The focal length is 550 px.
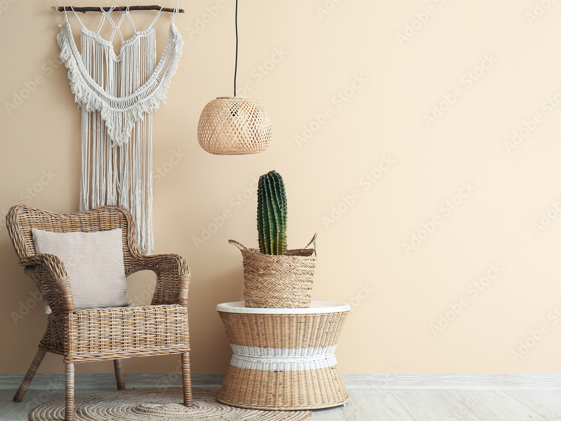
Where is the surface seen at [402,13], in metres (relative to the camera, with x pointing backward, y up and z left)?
(-2.87, 1.04, -0.64)

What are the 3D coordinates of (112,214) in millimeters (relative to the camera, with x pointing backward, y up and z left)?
(-2741, -19, 840)

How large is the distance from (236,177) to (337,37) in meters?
0.91

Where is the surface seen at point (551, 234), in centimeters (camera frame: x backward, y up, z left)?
(-285, -13, -142)

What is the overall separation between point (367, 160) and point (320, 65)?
0.56 metres

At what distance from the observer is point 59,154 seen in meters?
2.86

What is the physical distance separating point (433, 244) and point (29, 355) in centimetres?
216

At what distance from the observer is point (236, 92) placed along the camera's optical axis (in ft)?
9.47

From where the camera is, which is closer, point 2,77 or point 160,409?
point 160,409

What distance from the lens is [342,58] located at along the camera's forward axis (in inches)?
113

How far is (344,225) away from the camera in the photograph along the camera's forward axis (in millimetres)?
2857

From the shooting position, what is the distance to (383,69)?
2.88m

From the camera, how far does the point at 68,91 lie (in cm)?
286

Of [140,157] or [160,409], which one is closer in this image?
[160,409]

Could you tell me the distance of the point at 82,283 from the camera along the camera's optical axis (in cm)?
249

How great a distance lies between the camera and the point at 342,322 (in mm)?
2434

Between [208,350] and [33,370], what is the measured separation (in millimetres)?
821

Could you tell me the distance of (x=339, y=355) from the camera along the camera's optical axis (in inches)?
111

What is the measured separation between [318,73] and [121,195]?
3.96 ft

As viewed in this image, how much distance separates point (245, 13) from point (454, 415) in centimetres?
220

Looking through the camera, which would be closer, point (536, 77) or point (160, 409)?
point (160, 409)
